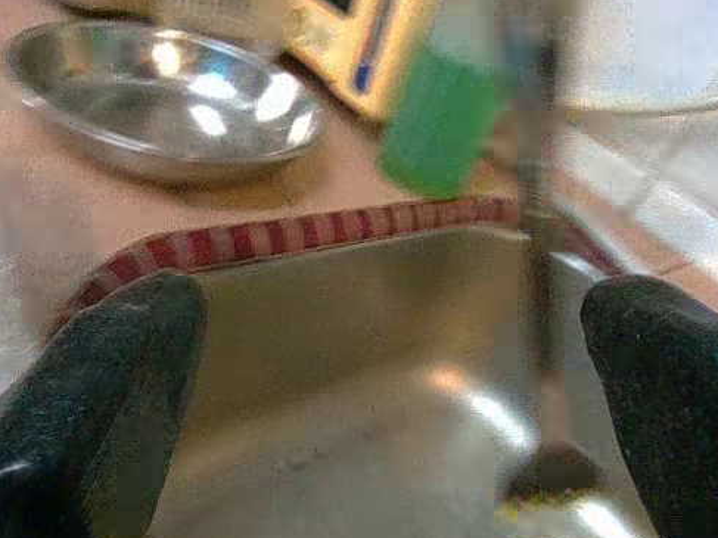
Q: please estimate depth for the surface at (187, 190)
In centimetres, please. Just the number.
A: 29
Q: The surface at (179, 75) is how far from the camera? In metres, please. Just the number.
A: 0.36
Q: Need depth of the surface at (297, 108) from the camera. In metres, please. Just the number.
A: 0.34
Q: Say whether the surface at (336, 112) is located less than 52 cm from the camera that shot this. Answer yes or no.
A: Yes
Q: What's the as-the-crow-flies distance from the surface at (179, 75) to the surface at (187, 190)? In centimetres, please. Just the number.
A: 11
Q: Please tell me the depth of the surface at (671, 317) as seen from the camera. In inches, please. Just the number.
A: 3
